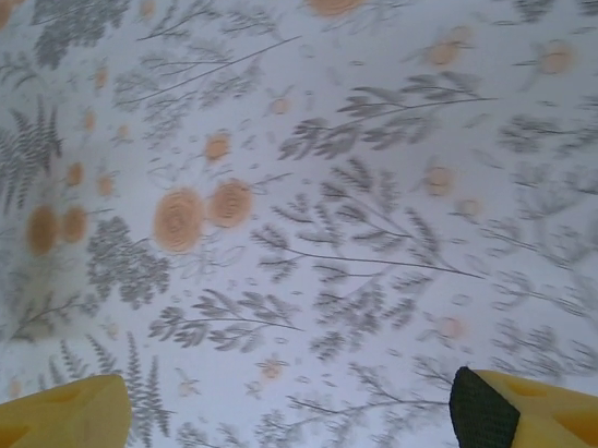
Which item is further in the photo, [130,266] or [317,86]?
[130,266]

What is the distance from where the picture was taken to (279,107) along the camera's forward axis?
24.7 cm

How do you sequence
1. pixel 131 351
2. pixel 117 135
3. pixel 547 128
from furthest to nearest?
1. pixel 117 135
2. pixel 131 351
3. pixel 547 128

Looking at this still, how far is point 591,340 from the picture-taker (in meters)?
0.168

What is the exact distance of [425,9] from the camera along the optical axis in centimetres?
21.4

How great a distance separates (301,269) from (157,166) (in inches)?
5.11

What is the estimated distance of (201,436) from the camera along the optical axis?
9.69 inches

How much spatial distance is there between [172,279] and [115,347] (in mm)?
69

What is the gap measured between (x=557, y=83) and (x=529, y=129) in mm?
22

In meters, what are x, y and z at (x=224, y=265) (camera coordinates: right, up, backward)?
(-0.044, -0.025, -0.252)

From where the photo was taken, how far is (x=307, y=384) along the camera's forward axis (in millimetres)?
220

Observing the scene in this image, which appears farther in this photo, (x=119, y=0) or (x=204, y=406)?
(x=119, y=0)

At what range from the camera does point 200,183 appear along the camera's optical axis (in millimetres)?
267

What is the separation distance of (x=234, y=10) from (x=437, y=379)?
0.244m

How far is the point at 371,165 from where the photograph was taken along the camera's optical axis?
0.217m

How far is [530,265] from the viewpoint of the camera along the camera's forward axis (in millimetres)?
180

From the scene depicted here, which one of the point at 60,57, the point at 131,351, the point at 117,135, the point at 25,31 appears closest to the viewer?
the point at 131,351

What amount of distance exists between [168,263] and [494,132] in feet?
0.658

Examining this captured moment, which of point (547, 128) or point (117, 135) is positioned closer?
point (547, 128)

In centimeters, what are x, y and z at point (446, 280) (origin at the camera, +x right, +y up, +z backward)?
(6.7, -2.6, -19.5)

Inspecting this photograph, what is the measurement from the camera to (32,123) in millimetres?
363

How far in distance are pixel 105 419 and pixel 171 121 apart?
0.236m

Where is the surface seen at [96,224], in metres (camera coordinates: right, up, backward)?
(-0.149, 0.000, -0.309)
